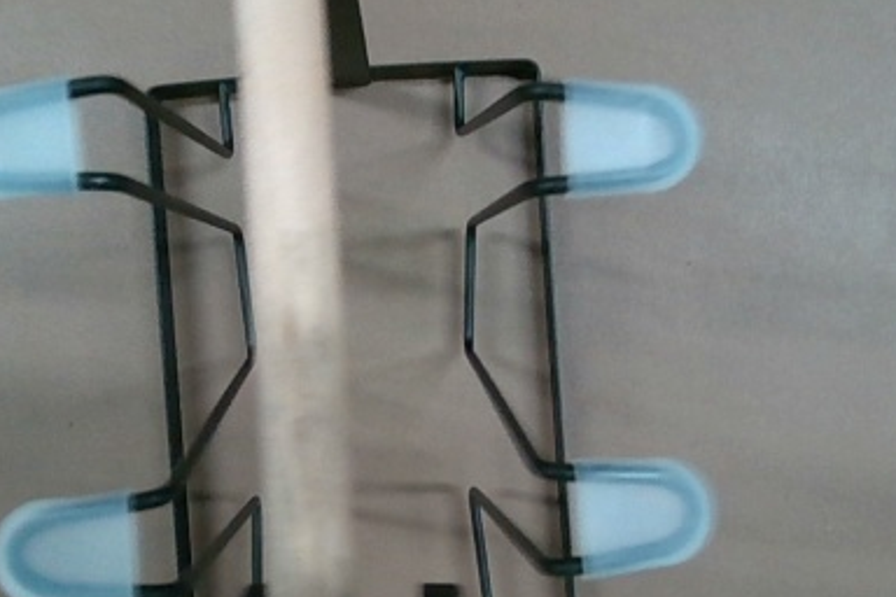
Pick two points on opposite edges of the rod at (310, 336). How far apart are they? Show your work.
Physical size ≈ 1.2 cm
Edges: (257, 339), (341, 335)
Apparent size = √((341 − 257)² + (339 − 335)²) = 84 px
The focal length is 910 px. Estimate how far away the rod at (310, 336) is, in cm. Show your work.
Distance = focal length × physical size ÷ apparent size = 910 × 1.2 ÷ 84 = 13.0 cm
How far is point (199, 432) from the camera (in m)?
0.307
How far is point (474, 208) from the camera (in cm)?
30.6
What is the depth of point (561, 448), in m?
0.305
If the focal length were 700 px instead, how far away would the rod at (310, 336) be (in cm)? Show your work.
Distance = focal length × physical size ÷ apparent size = 700 × 1.2 ÷ 84 = 10.0 cm
